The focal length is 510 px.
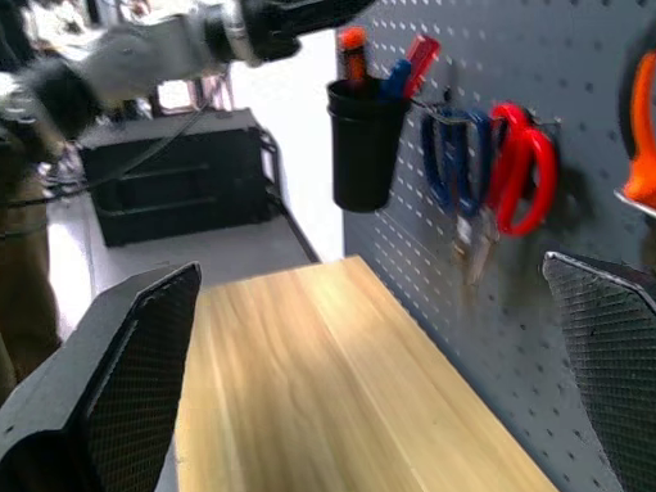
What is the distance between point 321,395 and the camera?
0.51 meters

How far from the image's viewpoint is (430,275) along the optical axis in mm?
586

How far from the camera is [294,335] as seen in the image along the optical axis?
0.60 metres

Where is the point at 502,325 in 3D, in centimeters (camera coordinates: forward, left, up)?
(45.9, -15.8, -7.2)

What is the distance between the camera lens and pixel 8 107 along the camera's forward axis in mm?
345

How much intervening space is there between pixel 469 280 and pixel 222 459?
11.14 inches

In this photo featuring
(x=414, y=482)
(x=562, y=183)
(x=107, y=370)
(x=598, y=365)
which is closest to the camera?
(x=107, y=370)

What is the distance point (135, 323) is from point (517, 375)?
0.44 m

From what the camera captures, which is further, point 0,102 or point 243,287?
point 243,287

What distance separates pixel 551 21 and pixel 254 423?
411 millimetres

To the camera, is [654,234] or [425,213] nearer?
[654,234]

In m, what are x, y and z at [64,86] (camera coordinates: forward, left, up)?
(0.370, 0.194, 0.118)

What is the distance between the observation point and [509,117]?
331 millimetres

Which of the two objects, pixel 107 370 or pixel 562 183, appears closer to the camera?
pixel 107 370

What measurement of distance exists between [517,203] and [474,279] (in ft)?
0.46

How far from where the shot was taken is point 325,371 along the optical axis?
0.54 m

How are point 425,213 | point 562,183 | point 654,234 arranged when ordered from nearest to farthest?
point 654,234 < point 562,183 < point 425,213

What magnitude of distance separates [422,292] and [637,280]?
0.54 meters

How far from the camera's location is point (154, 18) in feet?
1.25

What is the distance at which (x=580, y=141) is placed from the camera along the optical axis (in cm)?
31.4

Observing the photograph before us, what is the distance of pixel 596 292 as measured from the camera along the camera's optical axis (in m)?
0.09

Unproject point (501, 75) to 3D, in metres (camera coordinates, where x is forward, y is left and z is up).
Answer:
(0.374, -0.128, 0.127)

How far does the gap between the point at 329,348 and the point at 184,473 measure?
20.3 cm
